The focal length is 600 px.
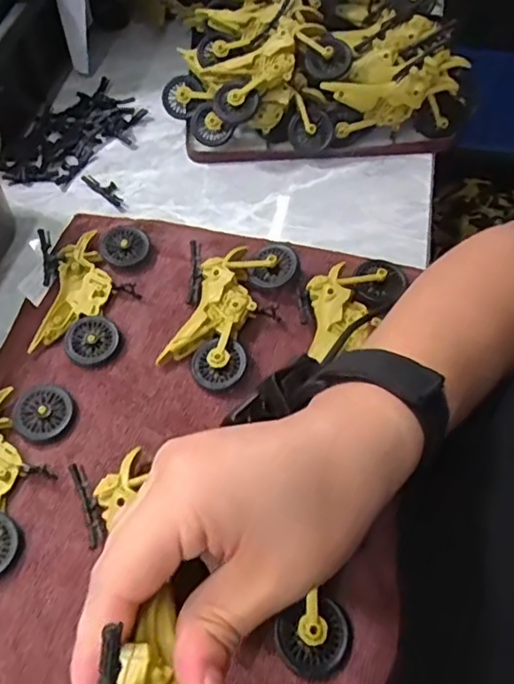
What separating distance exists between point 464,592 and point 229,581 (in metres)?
0.150

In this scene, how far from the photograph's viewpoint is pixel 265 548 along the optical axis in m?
0.195

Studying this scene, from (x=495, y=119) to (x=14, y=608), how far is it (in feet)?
4.420

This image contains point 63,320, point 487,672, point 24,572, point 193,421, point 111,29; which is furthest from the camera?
point 111,29

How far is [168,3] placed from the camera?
2.049 feet

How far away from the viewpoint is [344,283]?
0.419 meters

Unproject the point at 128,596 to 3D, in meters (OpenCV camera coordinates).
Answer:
(-0.038, 0.075, 0.181)

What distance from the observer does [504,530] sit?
29.1 cm

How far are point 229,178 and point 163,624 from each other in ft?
1.287

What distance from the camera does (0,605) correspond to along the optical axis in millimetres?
331

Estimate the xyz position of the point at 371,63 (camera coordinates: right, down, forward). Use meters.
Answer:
(0.097, -0.238, 0.499)

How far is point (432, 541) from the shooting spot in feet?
0.981

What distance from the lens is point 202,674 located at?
0.179 metres

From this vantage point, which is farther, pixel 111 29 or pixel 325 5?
pixel 111 29

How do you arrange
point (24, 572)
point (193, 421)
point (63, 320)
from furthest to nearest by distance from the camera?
point (63, 320) → point (193, 421) → point (24, 572)

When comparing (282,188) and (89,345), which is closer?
(89,345)

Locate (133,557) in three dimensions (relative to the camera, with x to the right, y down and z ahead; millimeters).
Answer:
(-37, 65, 184)

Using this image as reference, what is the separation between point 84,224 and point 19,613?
0.288 meters

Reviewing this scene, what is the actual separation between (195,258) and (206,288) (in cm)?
3.0

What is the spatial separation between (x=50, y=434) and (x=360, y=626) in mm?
211

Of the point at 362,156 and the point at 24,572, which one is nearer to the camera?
the point at 24,572

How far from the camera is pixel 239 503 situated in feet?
0.630

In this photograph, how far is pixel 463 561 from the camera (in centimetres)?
29.5
